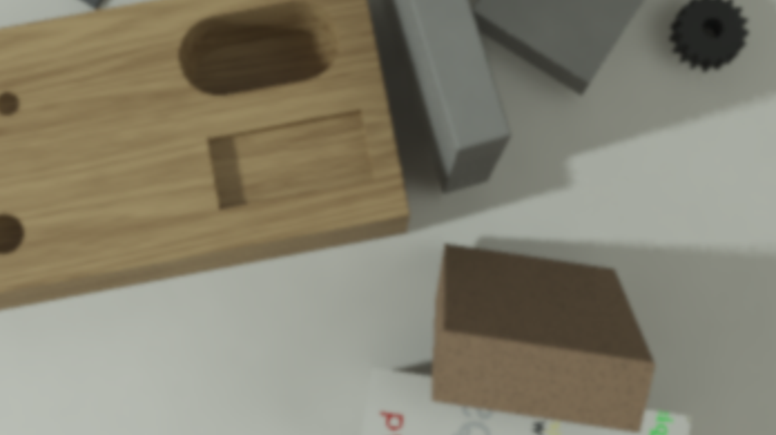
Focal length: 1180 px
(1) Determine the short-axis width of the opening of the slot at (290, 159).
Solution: 0.03 metres
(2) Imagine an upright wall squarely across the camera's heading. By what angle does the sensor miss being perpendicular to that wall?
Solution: 9 deg
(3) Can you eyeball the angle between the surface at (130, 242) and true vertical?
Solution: 90 deg
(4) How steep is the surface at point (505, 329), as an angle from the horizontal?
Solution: 64 deg
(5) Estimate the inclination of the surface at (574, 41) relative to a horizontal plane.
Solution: 0 deg
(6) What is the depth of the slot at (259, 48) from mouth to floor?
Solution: 0.04 metres
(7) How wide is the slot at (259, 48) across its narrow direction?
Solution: 0.03 metres
